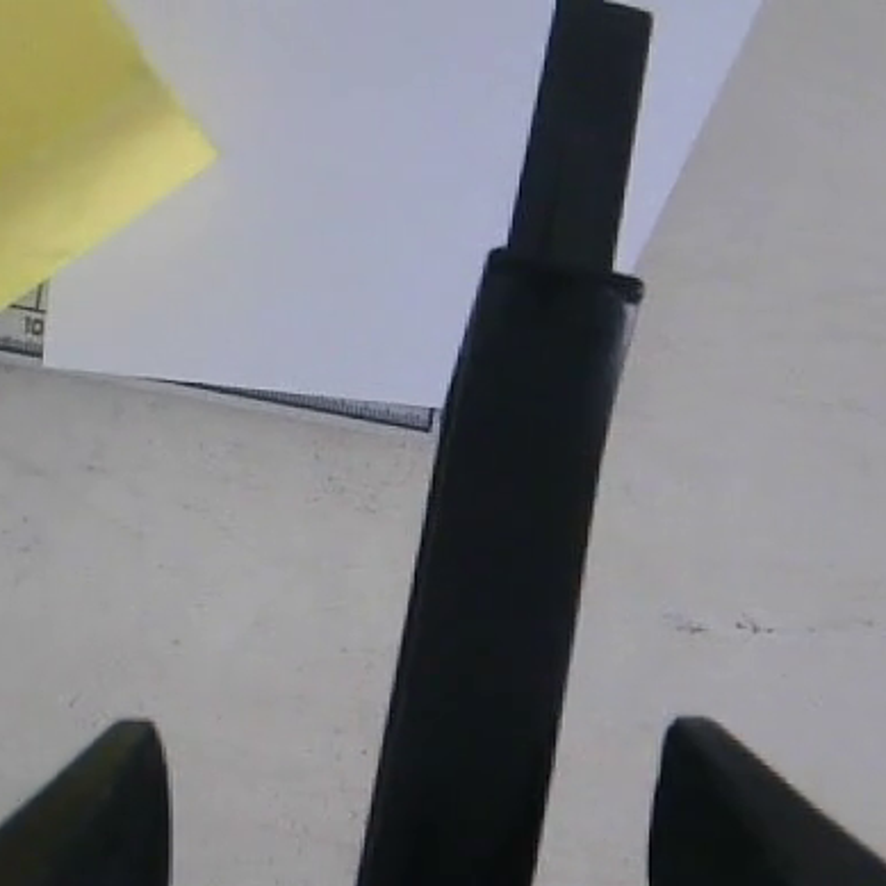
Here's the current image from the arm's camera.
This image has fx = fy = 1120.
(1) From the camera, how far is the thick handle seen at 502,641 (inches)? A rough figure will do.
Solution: 4
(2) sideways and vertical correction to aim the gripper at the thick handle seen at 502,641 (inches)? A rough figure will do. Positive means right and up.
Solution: +0, +1
